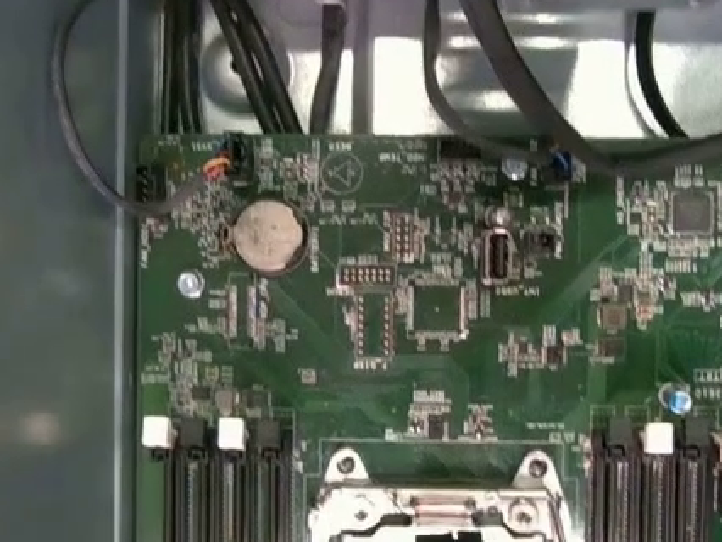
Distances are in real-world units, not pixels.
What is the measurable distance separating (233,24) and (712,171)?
0.492 feet

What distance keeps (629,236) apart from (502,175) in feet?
0.14

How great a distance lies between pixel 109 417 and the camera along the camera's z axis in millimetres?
192

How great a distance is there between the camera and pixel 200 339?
0.20 meters

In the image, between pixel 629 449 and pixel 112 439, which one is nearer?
pixel 629 449

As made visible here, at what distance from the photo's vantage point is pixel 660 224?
7.47 inches

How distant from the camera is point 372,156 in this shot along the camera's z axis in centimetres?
19.8

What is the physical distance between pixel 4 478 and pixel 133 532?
0.07 meters

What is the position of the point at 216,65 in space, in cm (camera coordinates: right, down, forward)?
(-4.6, -6.5, 21.9)

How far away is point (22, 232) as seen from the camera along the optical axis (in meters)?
0.15

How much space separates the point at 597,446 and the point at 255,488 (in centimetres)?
9.9

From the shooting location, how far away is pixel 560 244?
19.2 cm

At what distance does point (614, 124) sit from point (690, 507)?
116 mm

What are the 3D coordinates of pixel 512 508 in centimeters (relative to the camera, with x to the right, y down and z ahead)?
(4.3, 6.7, 18.6)

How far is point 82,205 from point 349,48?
0.306 feet

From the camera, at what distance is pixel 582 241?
0.629 feet

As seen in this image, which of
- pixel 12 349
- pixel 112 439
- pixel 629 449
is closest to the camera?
pixel 12 349

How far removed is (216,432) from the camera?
187 millimetres

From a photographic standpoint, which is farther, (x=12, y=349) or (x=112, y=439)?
(x=112, y=439)

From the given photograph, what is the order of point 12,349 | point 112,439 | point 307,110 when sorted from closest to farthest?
point 12,349 → point 112,439 → point 307,110

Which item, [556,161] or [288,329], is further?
[288,329]

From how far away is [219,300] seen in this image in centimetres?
20.1

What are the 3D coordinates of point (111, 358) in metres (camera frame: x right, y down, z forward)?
(-0.070, 0.025, 0.193)
